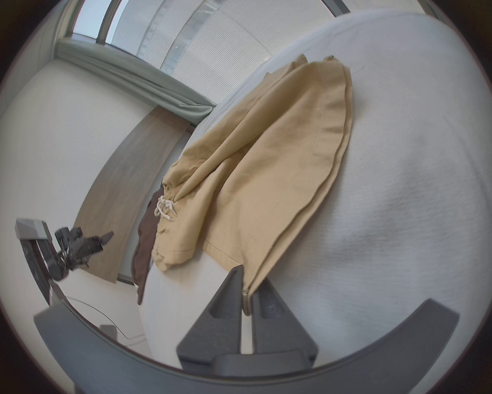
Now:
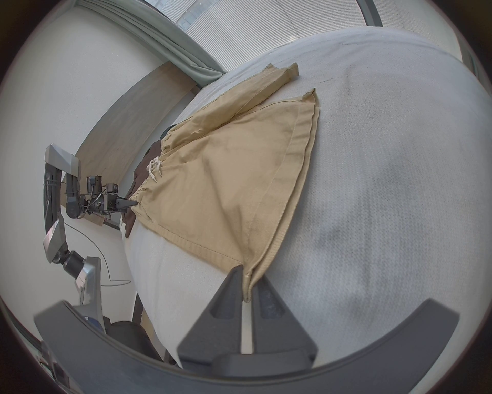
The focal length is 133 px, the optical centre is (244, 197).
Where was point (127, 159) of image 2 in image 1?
[133, 212]
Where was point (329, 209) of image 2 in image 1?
moved
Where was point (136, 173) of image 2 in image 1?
[140, 230]
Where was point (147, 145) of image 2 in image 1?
[151, 193]
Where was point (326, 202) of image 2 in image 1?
moved
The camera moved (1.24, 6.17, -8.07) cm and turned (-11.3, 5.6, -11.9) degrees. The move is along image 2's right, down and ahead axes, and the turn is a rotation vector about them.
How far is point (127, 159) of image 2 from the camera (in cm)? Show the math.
Same point in image 1: (133, 212)
Lens distortion: too large to triangulate
Depth ≈ 72.2 cm
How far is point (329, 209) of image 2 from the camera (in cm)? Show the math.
Same point in image 1: it moved, so can't triangulate
Depth ≈ 8.7 cm
